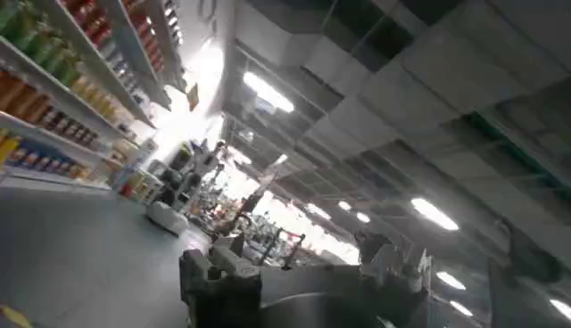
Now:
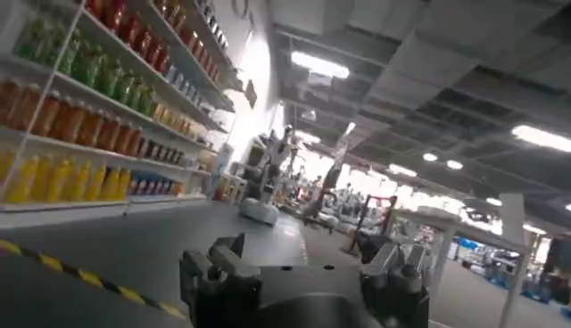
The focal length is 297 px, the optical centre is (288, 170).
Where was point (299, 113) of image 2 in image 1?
[237, 130]
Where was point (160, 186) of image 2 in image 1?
[56, 164]
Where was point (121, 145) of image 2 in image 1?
[18, 106]
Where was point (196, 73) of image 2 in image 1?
[139, 59]
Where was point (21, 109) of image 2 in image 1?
out of view
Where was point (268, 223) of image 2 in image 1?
[173, 232]
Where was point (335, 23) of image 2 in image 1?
[292, 60]
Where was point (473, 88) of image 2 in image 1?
[391, 156]
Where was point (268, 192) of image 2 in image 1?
[183, 201]
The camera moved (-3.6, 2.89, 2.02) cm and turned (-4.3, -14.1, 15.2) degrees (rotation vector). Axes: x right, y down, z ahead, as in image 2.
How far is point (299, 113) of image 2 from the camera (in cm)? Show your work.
Same point in image 1: (237, 130)
Lens distortion: small
With the camera's turn undone = (237, 130) rotated by (4.3, 14.1, -15.2) degrees = (298, 113)
Disparity in x = 298 − 299 = -1 px, too small to triangulate
Depth ≈ 1016.8 cm
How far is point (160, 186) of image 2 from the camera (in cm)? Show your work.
Same point in image 1: (56, 164)
Lens distortion: small
With the camera's turn undone = (56, 164) rotated by (4.3, 14.1, -15.2) degrees = (159, 188)
Disparity in y = 188 − 186 = 2 px, too small to triangulate
Depth ≈ 288.8 cm
